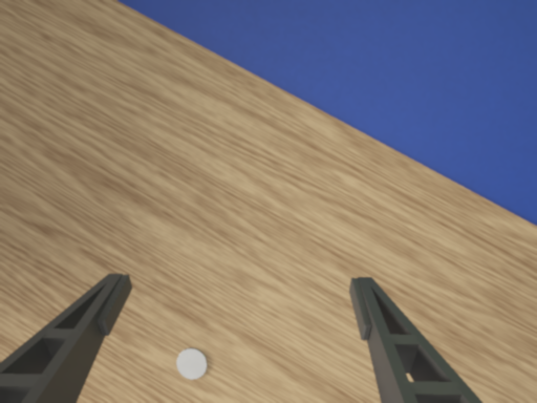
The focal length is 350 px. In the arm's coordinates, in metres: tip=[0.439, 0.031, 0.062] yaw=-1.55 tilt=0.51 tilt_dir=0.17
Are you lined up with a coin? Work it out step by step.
Coin: at (192, 363)
Going straight down, the gripper lands at: (270, 238)
Gap right in the image ≈ -0.049 m
Gap up in the image ≈ -0.081 m
Image right, in the arm's axes = (cos(yaw), sin(yaw)) = (cos(-1.55), sin(-1.55)) = (0.021, -1.000)
Image up, in the arm's axes = (-sin(yaw), cos(yaw)) = (1.000, 0.021)
Move = gap right × image right + gap up × image up = -0.049 × (0.021, -1.000) + (-0.081) × (1.000, 0.021) = (-0.082, 0.047) m
New position = tip + move = (0.439, 0.031) + (-0.082, 0.047) = (0.357, 0.078) m
Distance to move = √((-0.082)² + 0.047²) = 0.095 m
Lined up (within 0.02 m)? 0.095 ≥ 0.02, so no
